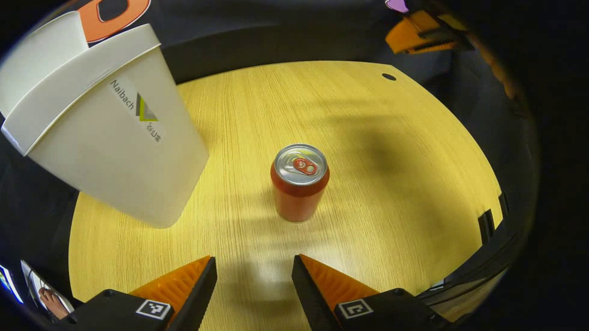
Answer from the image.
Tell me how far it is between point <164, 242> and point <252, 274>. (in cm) Estimated: 14.8 centimeters.
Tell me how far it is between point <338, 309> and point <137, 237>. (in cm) Estimated: 32.1 centimeters.
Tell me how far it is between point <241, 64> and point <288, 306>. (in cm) Estimated: 66.2 centimeters.
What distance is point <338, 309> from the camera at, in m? Around 0.065 meters.
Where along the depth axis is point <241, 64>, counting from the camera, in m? 0.502 meters or so.
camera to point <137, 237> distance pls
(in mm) It's 215 millimeters away.
